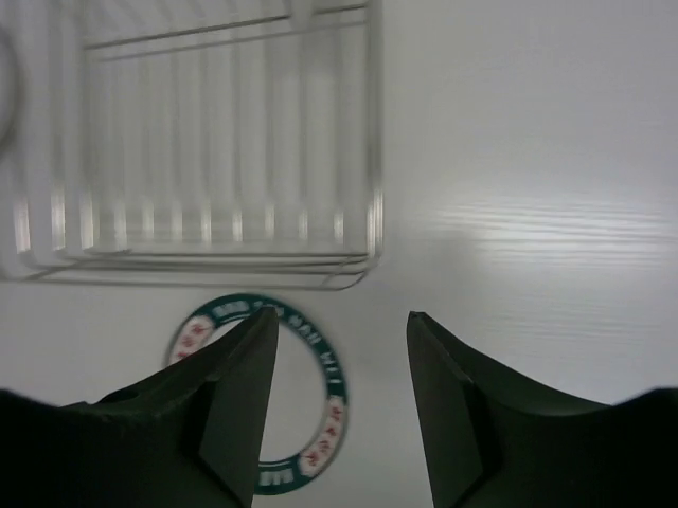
Point (317, 22) appears at a camera distance of 338 mm.
Point (268, 454) appears at a camera distance of 374 mm.
Point (364, 372) appears at a camera distance of 348 mm.
Point (477, 332) appears at a camera distance of 324 mm.
Point (141, 359) appears at a camera distance of 401 mm.
